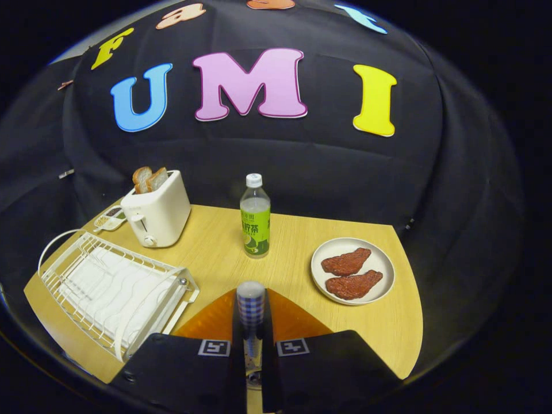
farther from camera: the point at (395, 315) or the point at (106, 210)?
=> That would be the point at (106, 210).
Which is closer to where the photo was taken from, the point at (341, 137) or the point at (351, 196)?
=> The point at (341, 137), by the look of it.
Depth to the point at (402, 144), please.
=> The depth is 51.4 centimeters.
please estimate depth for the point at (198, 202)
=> About 67.8 centimeters.
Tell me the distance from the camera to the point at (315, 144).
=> Its depth is about 54.2 centimeters.
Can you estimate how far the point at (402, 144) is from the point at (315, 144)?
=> About 32.8 centimeters apart.
